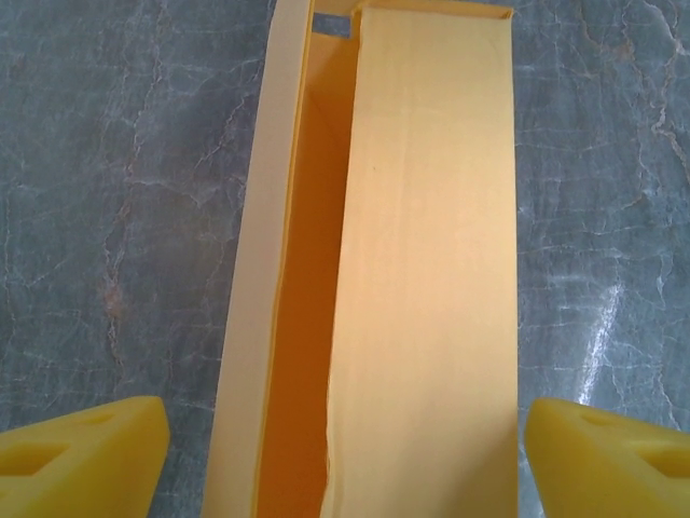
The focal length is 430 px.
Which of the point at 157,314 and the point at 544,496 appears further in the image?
the point at 157,314

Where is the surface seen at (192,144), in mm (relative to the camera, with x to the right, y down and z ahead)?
(-77, -60, 221)

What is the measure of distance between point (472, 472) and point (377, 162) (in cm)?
6.8

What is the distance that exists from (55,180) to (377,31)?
0.197 m

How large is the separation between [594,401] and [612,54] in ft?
0.572

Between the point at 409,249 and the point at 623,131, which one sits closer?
the point at 409,249

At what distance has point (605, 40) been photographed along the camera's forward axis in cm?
22.0

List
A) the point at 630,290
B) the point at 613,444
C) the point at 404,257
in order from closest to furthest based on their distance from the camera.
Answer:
1. the point at 613,444
2. the point at 404,257
3. the point at 630,290

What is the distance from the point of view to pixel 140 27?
241 mm

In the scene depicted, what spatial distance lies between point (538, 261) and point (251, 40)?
0.191m

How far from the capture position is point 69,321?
0.661 ft

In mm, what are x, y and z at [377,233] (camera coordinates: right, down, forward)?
(8, -6, 94)

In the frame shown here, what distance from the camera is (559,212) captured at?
0.199 m

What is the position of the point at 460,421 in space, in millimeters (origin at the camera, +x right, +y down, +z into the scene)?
(25, 33, 85)

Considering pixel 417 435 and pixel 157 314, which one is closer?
pixel 417 435

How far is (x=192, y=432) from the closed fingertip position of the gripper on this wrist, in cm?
12.0

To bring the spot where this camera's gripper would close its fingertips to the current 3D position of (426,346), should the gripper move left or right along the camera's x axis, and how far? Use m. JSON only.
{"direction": "right", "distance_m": 0.017}

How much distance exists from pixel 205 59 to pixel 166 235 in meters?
0.102

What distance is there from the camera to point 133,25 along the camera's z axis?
0.242m

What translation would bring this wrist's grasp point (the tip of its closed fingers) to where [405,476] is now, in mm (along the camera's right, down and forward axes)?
(12, 7, -11)

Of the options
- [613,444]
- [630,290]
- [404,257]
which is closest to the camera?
[613,444]

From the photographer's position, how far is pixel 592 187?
20.1 centimetres

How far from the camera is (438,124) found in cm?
10.1

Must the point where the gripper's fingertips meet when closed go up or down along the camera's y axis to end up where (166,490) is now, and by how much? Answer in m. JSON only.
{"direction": "down", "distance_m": 0.064}

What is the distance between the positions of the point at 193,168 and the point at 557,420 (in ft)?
0.642

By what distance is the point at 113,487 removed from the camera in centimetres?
7.5

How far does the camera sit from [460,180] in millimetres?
98
